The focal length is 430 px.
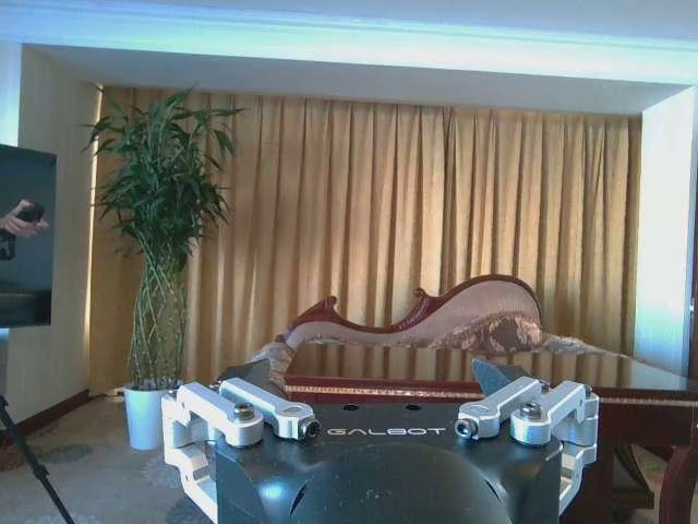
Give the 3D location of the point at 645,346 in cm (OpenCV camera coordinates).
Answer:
(196.0, 52.8, 284.3)

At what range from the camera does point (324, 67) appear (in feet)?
8.385

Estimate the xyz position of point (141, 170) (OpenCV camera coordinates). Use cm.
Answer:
(-119.5, -55.0, 243.7)

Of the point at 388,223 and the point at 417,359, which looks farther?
the point at 388,223

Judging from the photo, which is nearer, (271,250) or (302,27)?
(302,27)

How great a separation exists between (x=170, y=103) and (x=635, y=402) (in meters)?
2.511

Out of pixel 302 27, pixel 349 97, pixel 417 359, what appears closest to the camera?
pixel 417 359

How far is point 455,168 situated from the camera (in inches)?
131.42

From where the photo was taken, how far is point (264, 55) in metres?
2.459

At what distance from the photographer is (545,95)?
112.99 inches

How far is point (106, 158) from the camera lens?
3142 mm

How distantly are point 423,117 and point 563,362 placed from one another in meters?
2.397

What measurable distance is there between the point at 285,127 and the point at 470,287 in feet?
5.953

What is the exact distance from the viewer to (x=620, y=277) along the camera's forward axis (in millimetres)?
3365

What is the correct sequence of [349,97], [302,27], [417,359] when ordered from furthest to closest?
[349,97], [302,27], [417,359]

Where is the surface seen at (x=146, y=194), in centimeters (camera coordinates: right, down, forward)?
(-114.8, -40.7, 240.4)

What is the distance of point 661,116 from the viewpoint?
2.791 meters

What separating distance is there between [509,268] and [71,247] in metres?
3.190

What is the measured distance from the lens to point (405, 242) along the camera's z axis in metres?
3.298

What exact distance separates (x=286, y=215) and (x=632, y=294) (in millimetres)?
2756

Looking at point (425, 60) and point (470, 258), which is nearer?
point (425, 60)

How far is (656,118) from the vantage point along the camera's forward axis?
2.839 m

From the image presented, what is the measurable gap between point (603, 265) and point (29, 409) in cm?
415.3
